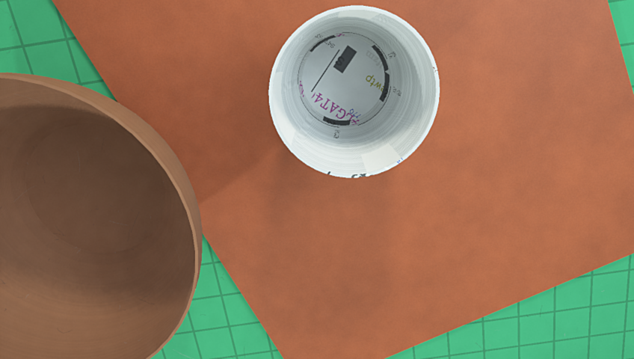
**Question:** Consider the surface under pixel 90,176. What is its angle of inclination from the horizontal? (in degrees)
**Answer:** 0

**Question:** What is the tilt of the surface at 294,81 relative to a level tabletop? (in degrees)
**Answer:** 75

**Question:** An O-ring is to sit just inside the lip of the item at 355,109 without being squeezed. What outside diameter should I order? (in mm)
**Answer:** 77

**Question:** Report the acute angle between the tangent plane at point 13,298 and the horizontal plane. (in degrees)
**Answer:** 64

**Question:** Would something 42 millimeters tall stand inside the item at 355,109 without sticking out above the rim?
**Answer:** Yes

